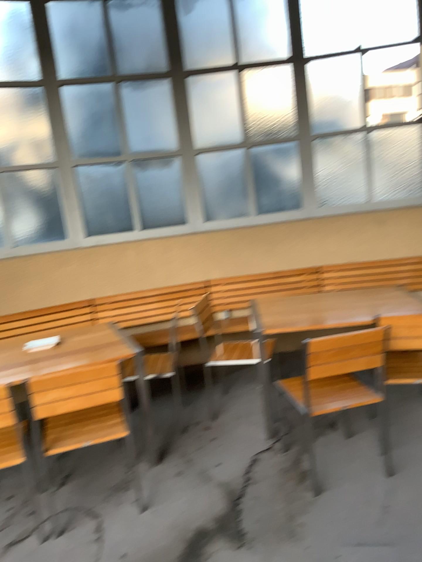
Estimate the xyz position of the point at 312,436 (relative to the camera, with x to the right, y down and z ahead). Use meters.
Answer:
(0.64, 1.02, 2.94)

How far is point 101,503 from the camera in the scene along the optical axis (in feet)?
8.38

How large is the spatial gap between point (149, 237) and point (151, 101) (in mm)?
1263

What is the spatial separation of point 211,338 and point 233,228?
55.2 inches

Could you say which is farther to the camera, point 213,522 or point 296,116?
point 296,116

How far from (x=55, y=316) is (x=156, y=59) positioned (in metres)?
2.51

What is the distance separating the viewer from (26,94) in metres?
4.02

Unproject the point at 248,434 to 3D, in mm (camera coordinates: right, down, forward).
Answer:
(257, 1072, 3129)

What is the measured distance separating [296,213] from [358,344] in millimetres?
2422

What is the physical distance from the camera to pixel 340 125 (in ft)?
14.5

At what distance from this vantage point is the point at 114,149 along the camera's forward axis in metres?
4.35

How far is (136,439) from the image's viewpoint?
10.5ft

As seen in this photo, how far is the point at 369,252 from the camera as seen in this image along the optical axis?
4402mm

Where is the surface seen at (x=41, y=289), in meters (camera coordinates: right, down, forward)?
(-1.48, 0.13, 4.11)

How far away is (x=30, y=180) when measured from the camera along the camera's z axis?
4.14 meters

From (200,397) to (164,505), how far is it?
138 cm

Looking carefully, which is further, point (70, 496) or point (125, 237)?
point (125, 237)

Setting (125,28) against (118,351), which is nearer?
(118,351)

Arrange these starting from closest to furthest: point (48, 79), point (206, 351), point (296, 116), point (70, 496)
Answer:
point (70, 496), point (206, 351), point (48, 79), point (296, 116)

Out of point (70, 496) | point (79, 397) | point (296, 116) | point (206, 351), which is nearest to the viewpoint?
point (79, 397)

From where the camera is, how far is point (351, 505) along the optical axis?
232 centimetres

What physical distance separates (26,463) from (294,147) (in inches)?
137

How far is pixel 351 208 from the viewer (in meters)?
4.52
